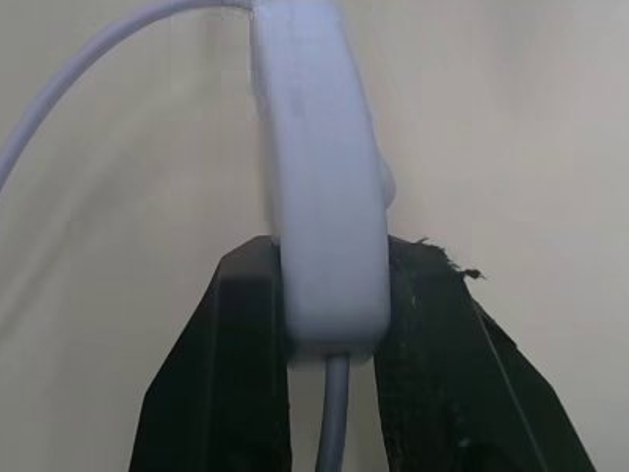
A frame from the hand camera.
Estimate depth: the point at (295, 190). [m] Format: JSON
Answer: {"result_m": 0.077}
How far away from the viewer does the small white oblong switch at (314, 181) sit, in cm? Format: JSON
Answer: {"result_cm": 7.7}
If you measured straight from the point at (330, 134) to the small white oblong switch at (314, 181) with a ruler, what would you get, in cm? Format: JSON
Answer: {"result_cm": 0.7}
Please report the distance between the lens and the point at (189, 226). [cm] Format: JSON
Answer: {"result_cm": 15.1}
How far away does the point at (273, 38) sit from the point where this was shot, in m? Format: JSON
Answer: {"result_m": 0.087}
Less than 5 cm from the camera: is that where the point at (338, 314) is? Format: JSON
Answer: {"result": false}
